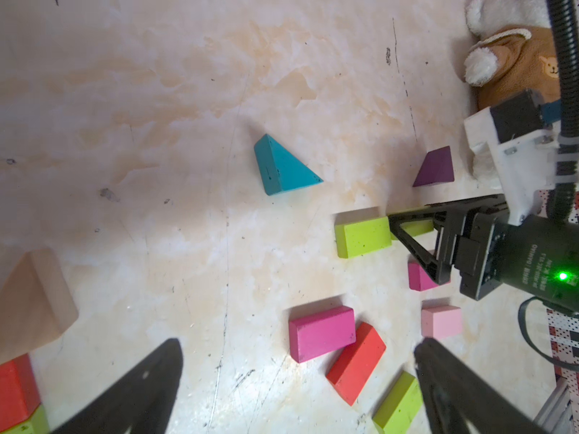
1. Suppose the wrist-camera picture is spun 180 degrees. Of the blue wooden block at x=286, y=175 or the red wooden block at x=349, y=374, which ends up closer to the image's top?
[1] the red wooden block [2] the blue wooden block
[1] the red wooden block
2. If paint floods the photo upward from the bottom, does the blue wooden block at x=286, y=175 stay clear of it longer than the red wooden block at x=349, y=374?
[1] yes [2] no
[1] yes
